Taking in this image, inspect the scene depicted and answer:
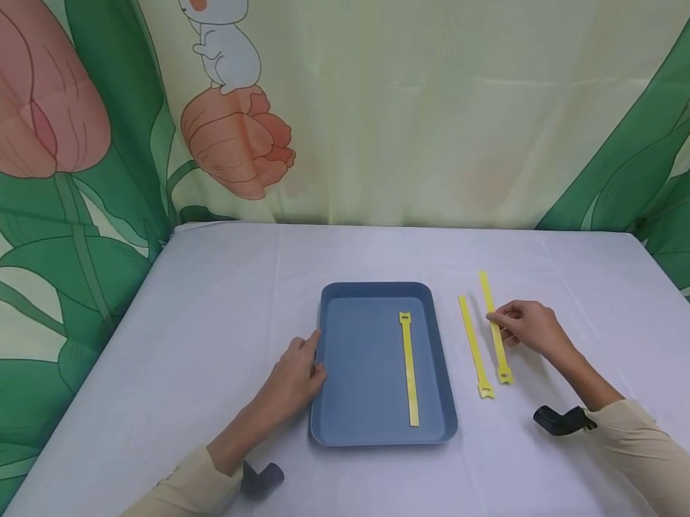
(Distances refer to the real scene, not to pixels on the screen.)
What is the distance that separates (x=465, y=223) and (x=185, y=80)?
0.659 meters

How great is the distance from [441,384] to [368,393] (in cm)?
10.9

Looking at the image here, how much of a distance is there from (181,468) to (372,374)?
0.255 meters

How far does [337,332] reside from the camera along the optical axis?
558mm

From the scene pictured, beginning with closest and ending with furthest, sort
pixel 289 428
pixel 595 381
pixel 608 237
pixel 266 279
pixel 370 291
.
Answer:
1. pixel 595 381
2. pixel 289 428
3. pixel 370 291
4. pixel 266 279
5. pixel 608 237

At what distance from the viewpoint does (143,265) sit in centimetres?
67.2

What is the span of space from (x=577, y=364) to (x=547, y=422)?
3.54 inches

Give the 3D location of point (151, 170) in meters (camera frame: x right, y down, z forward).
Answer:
(-0.375, -0.188, 0.681)

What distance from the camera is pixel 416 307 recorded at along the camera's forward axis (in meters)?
0.583

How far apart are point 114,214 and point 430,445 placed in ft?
2.106

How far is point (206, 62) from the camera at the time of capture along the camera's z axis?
0.519 m

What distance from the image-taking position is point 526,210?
0.722 m

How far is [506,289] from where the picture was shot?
0.610 metres

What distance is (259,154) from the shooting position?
67.6 cm

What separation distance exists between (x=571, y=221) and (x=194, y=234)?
832mm

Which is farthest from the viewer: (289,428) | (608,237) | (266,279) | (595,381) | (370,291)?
(608,237)

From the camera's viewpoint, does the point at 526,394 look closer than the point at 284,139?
Yes

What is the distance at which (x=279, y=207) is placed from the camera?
77.3 cm

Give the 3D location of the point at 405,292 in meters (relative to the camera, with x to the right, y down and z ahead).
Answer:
(0.107, 0.066, 0.579)

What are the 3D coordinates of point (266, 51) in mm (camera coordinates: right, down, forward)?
(-116, -343, 513)

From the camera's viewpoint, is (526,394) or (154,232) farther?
(154,232)

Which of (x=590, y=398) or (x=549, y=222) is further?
(x=549, y=222)

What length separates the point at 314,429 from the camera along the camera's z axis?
452 millimetres
